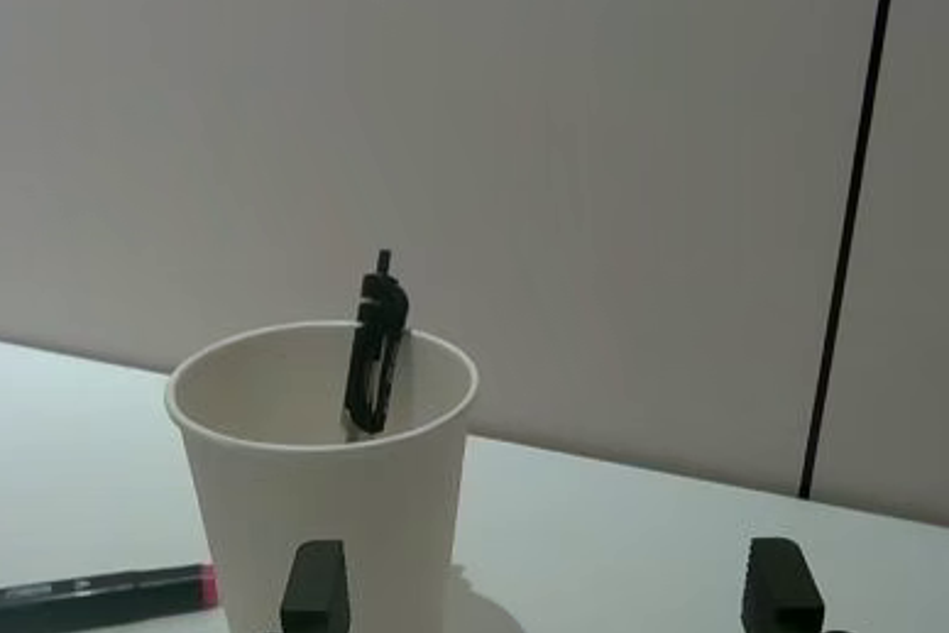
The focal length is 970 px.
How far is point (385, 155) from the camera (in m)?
0.451
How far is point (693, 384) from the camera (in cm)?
44.1
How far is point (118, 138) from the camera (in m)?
0.502
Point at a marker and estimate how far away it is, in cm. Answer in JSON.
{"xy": [116, 597], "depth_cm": 34.4}
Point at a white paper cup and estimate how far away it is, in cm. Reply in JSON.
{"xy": [282, 480], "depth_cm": 23.9}
